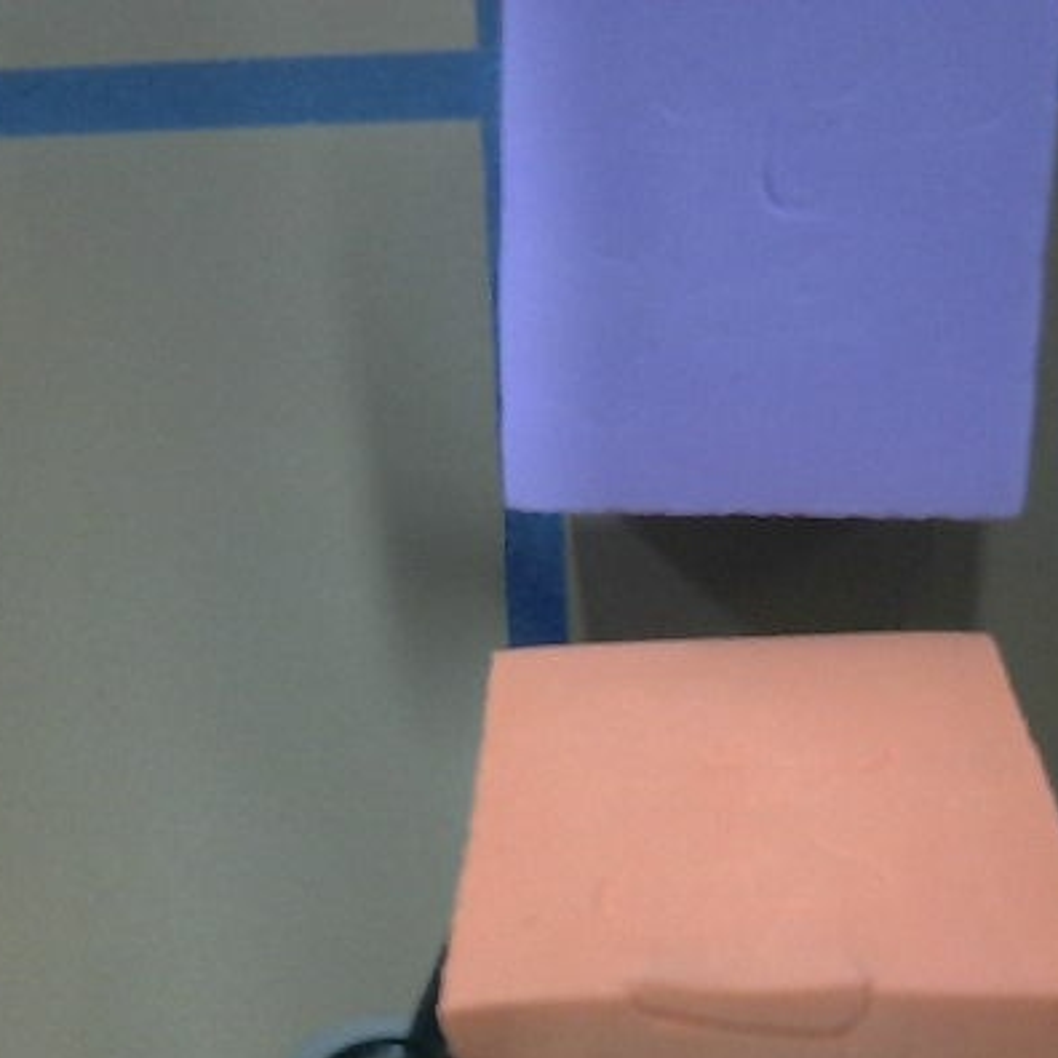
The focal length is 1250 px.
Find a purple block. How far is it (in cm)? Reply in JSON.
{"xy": [778, 201], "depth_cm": 13.3}
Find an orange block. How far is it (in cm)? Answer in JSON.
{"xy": [784, 987], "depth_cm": 11.2}
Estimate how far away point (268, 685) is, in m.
0.21
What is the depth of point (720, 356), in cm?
13.7
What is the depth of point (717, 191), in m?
0.13
